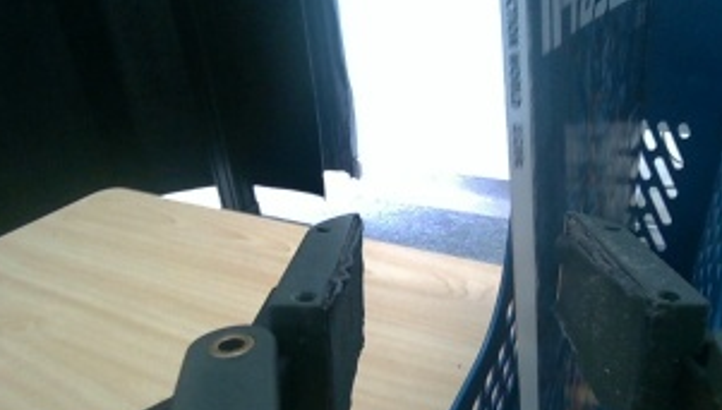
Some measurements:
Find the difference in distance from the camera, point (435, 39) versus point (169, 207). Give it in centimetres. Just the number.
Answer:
116.5
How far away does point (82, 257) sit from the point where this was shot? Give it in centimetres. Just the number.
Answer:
49.8
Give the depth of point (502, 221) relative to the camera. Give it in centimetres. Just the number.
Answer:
170.0
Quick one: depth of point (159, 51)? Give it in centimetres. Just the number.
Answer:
149.1
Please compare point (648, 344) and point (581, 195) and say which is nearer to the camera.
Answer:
point (648, 344)
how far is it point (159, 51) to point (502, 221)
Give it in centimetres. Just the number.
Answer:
113.7
